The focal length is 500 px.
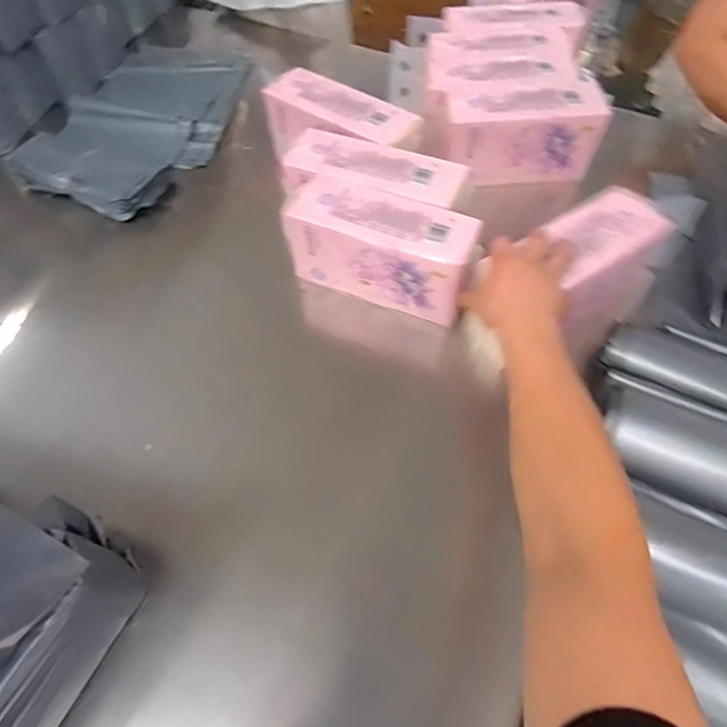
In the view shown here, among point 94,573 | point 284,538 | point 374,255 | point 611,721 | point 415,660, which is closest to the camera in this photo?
point 611,721

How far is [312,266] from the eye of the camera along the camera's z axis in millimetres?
691

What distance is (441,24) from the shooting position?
89.9 cm

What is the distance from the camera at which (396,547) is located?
2.504 ft

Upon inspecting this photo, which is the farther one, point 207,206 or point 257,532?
point 207,206

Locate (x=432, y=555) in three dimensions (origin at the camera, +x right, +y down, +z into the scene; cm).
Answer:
(10.2, 27.8, 75.2)

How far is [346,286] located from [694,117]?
2.747ft

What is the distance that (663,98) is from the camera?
980mm

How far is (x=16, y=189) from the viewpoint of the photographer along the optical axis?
0.801 metres

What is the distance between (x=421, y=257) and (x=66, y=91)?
82.0 centimetres

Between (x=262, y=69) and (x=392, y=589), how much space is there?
99.1 cm

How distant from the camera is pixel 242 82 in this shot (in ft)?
3.239

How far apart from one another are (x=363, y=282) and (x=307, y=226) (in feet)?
0.352

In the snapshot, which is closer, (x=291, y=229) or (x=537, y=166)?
(x=291, y=229)

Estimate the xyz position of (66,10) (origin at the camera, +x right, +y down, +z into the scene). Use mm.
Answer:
(-541, -644, 877)

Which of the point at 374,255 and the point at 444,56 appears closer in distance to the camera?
the point at 374,255

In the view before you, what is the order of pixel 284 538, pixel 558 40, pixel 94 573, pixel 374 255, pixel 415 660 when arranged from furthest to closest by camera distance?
1. pixel 558 40
2. pixel 284 538
3. pixel 415 660
4. pixel 374 255
5. pixel 94 573

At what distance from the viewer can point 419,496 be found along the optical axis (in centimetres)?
78.0

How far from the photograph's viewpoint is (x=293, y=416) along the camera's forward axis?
0.836 meters

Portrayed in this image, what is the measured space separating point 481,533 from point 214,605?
1.245ft

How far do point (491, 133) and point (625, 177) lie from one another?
52.9 centimetres

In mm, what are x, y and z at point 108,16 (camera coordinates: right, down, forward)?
(-509, -694, 961)

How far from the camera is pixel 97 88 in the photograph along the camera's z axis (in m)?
0.973
